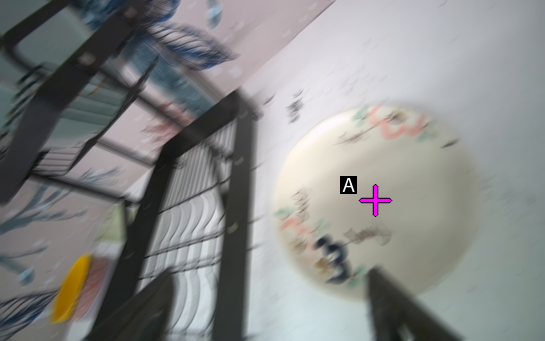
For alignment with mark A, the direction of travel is right.
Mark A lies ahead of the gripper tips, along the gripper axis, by 9.6 centimeters.
